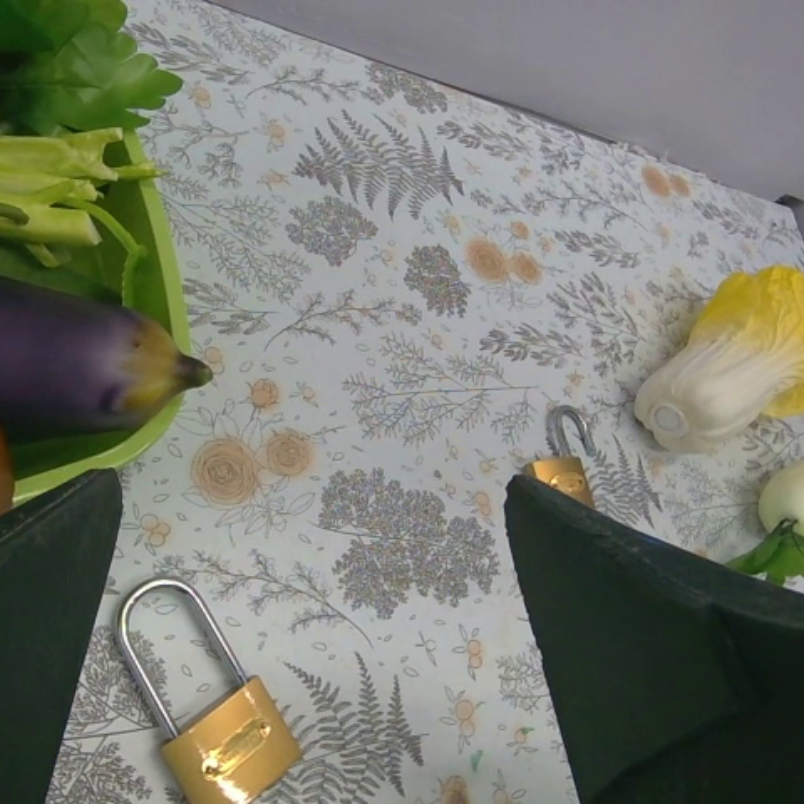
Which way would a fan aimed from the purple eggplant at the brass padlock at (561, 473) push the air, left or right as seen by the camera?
right
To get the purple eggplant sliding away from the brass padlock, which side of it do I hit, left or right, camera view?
right
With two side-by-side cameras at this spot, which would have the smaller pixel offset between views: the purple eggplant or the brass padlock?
the brass padlock
